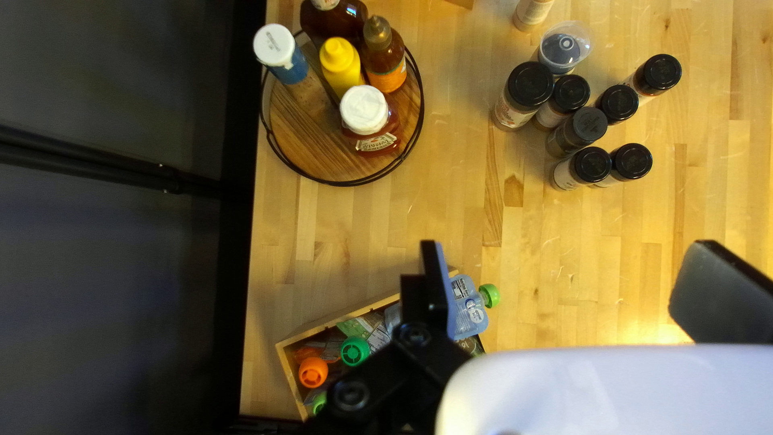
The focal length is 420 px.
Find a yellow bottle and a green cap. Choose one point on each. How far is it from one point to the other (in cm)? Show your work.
Yellow bottle: at (339, 58), depth ≈ 48.2 cm
Green cap: at (355, 349), depth ≈ 48.0 cm
Gap across the image ≈ 33.2 cm
Depth gap = 48.2 − 48.0 = 0.2 cm
Straight-line distance = √(gap across the image² + depth gap²) = √(33.2² + 0.2²) = 33.2 cm
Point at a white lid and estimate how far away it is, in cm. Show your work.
Pixel: (363, 106)
Edges: (360, 85), (367, 134)
Apparent size = √((367 − 360)² + (134 − 85)²) = 49 px
Actual size ≈ 5.4 cm
Depth = focal length × actual size ÷ apparent size = 420 × 5.4 ÷ 49 = 46.3 cm
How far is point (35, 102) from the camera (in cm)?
48.1
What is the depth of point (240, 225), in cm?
91.2
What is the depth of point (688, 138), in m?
0.608
